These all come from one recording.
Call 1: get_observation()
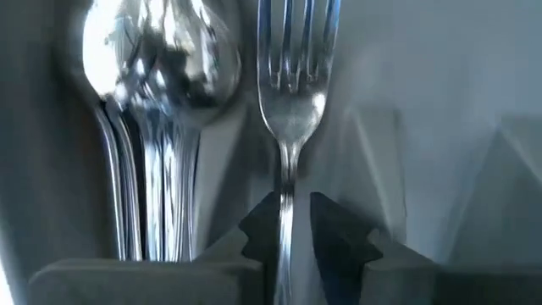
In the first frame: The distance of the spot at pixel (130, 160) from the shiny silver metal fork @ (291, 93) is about 6.8 cm.
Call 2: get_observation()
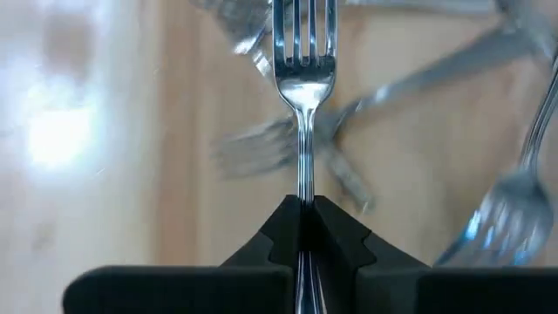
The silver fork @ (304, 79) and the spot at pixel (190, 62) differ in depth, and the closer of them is the silver fork @ (304, 79).
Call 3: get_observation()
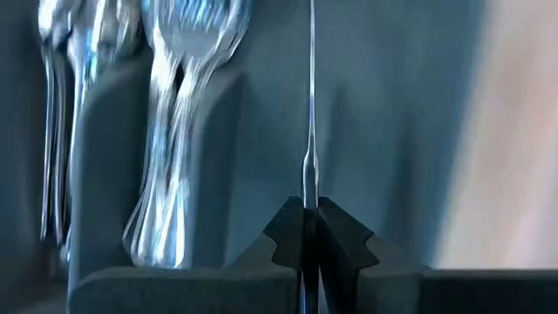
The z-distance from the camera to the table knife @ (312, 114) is 16.9 cm.
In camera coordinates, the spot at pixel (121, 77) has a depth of 14.9 cm.
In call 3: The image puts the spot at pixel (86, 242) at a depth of 14.5 cm.
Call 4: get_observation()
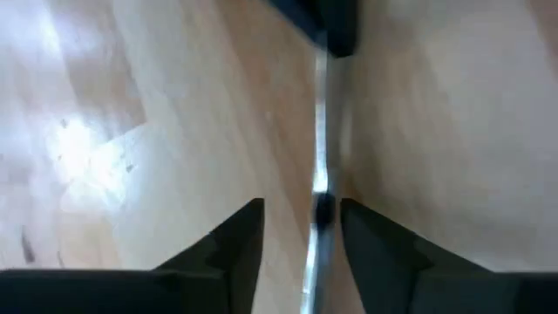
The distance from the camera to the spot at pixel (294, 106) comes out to 12.2 cm.
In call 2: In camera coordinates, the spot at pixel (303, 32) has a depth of 11.2 cm.
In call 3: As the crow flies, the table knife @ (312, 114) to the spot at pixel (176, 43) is 8.5 cm.
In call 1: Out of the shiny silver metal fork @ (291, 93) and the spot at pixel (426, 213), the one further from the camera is the spot at pixel (426, 213).
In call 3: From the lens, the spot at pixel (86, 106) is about 14.1 cm away.
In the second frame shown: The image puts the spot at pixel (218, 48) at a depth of 18.9 cm.
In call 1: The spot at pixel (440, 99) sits 11.0 cm from the camera.
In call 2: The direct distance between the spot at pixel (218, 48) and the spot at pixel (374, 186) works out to 13.4 cm.
